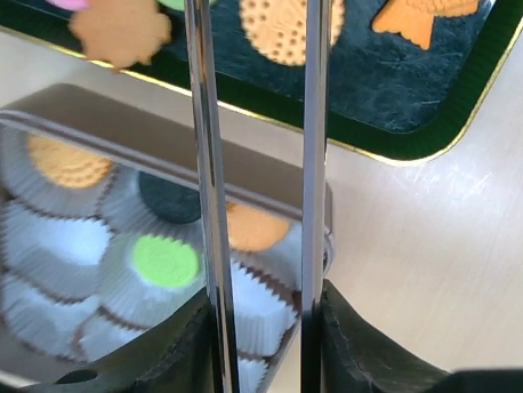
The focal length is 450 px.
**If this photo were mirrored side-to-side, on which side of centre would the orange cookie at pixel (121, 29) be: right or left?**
Right

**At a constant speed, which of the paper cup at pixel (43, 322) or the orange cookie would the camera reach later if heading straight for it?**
The paper cup

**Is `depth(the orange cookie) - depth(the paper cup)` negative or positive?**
Negative

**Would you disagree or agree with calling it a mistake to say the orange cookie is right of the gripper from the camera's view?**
Agree

